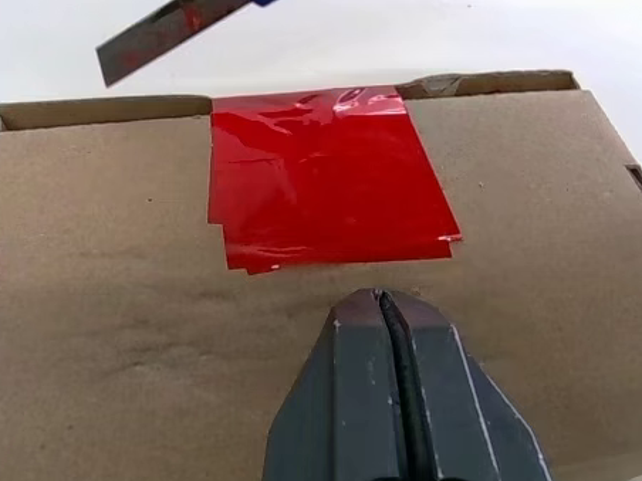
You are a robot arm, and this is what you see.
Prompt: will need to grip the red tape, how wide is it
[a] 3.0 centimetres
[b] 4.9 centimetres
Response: [b]

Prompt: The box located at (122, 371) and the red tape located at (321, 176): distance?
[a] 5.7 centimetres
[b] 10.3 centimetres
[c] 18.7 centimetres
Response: [a]

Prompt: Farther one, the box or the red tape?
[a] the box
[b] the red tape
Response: [b]

